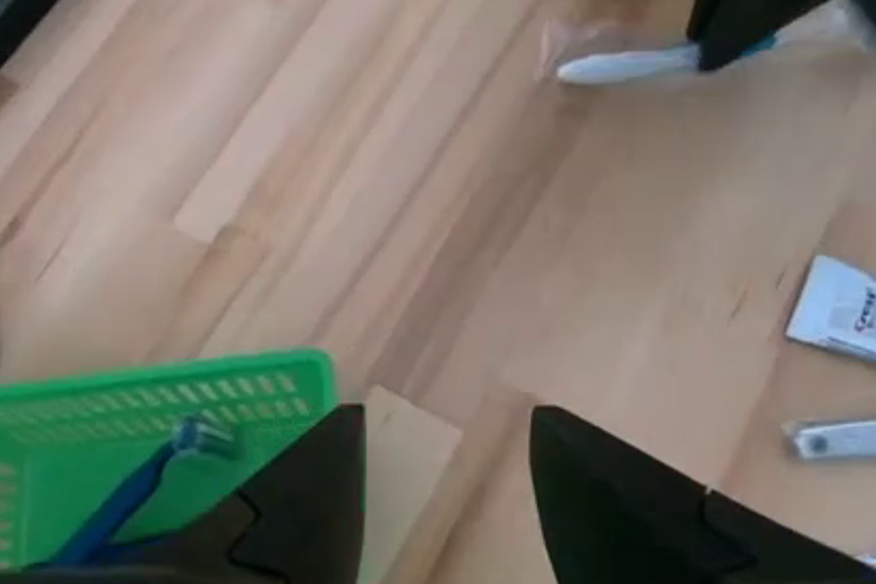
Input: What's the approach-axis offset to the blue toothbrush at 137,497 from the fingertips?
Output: 11.6 centimeters
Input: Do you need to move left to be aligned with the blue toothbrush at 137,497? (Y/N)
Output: Y
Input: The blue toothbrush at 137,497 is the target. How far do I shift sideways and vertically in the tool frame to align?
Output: 10.2 centimeters left and 9.0 centimeters down
